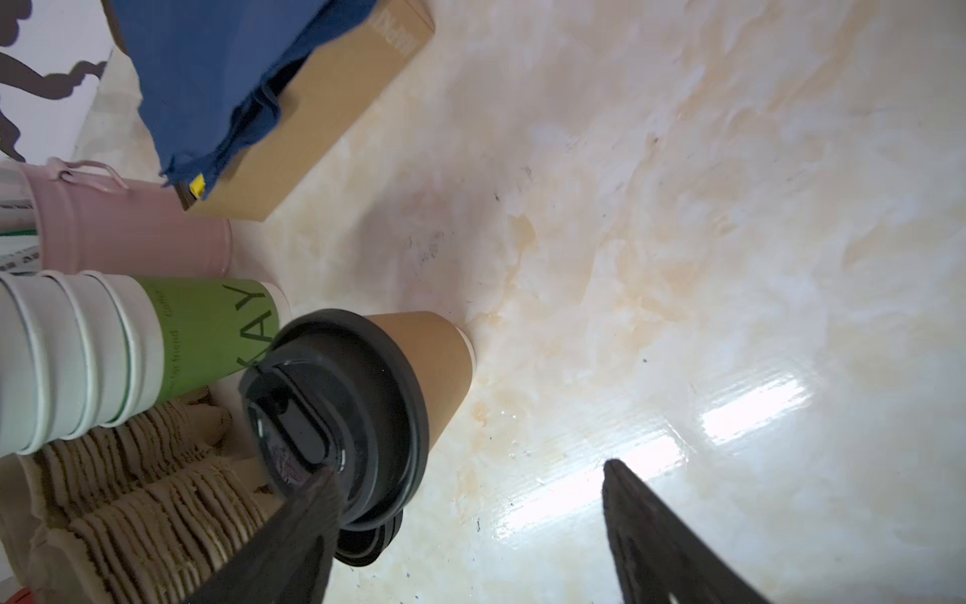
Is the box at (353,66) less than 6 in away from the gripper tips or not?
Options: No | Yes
No

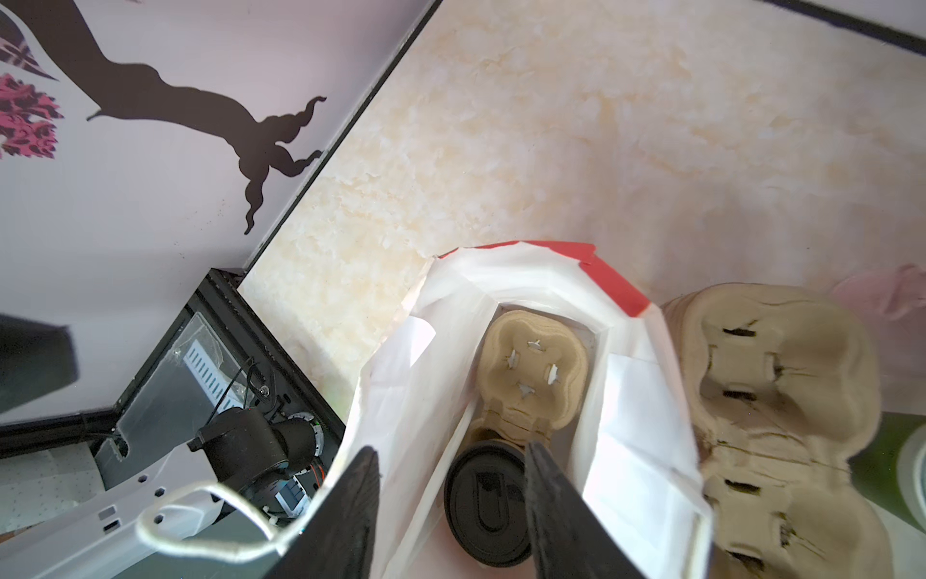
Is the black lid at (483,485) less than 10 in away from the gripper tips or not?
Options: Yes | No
Yes

